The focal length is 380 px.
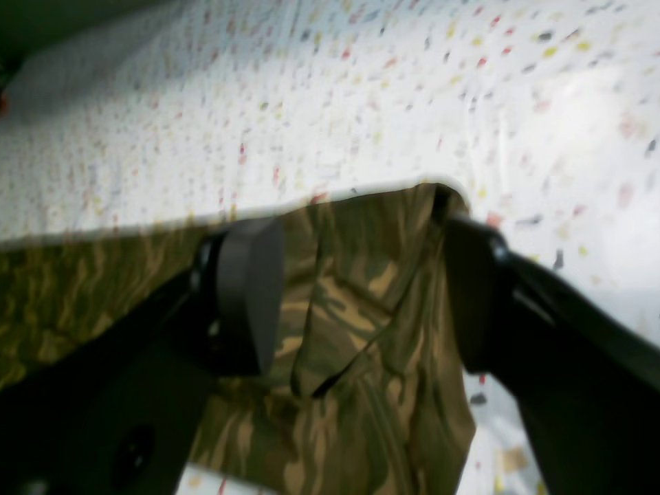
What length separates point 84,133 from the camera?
2.011 feet

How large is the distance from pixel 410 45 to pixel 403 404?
36.1 centimetres

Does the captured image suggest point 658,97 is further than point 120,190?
No

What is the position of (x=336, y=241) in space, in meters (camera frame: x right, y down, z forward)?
(0.007, -0.005, 0.326)

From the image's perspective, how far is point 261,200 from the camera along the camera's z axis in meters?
0.40

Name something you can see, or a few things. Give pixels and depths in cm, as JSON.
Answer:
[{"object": "T-shirt", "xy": [359, 331], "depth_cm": 29.2}]

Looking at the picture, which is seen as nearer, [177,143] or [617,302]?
[617,302]

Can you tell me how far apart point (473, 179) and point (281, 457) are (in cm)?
26.8

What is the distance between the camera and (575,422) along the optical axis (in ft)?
0.20

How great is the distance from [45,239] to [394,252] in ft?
1.61

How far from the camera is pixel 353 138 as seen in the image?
1.257ft

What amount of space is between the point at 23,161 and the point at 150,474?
0.78 metres

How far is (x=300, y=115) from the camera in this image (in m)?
0.43

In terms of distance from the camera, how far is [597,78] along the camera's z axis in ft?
0.99

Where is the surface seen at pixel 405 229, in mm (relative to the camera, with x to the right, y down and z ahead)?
(62, -14, 304)

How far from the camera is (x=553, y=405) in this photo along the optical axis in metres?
0.07

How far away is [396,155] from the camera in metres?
0.35
